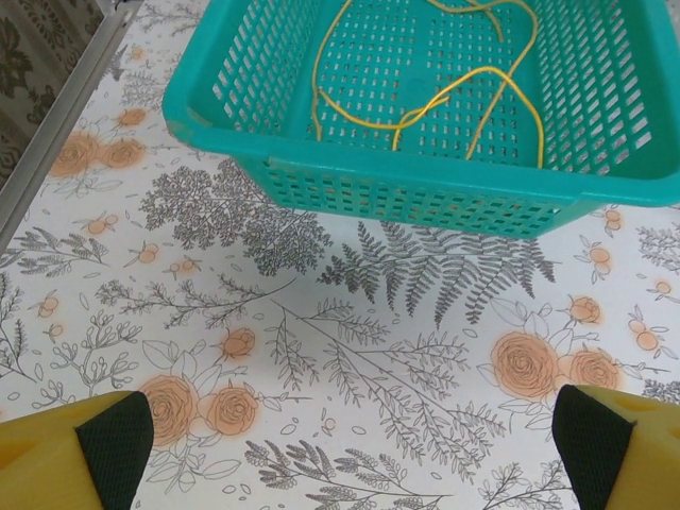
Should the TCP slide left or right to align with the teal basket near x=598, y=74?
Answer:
right
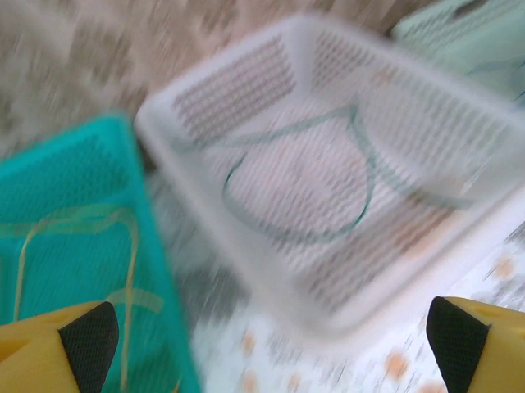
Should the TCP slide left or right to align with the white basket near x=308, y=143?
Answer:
right
